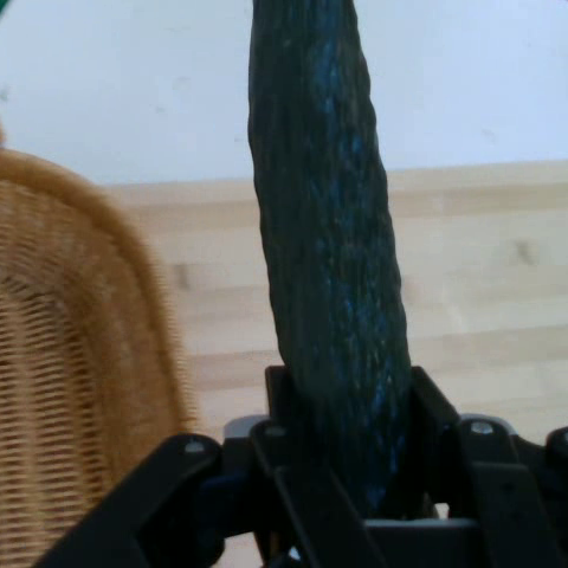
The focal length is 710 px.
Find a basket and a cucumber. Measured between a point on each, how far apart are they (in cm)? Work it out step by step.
Basket: pixel (15, 392), depth ≈ 42.5 cm
Cucumber: pixel (328, 237), depth ≈ 15.2 cm
Gap in the image plane ≈ 16.0 cm
Depth gap = 42.5 - 15.2 = 27.3 cm
Total distance = sqrt(gap in the image plane^2 + depth gap^2) = sqrt(16.0^2 + 27.3^2) = 31.6 cm
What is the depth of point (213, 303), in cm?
47.3
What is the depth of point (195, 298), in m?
0.473
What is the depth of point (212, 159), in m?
0.529
